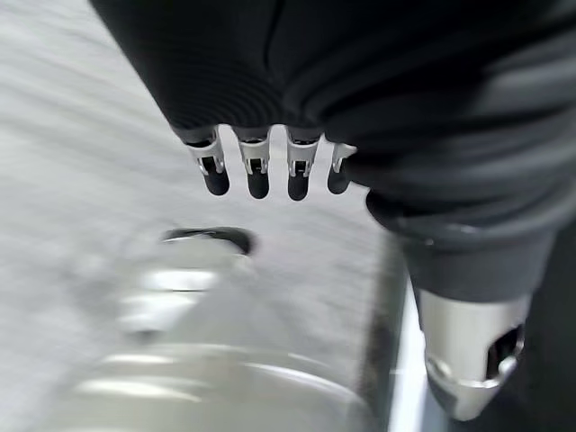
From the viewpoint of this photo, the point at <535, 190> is 5.4 centimetres away.
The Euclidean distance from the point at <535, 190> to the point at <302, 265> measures 62.4 centimetres.
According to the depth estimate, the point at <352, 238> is 73.3 centimetres from the camera.
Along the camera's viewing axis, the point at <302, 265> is 67.1 centimetres out.
